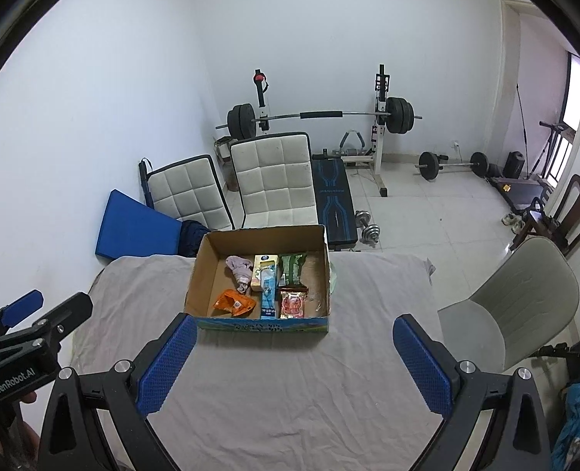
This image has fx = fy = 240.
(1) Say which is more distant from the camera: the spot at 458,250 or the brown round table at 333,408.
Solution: No brown round table in this image.
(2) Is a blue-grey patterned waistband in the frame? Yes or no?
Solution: No.
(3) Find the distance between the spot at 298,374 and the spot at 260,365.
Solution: 90 mm.
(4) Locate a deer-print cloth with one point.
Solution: No deer-print cloth in view.
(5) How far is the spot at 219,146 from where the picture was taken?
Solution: 1904 mm.
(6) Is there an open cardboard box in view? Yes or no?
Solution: Yes.
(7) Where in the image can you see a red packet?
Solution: 292,304
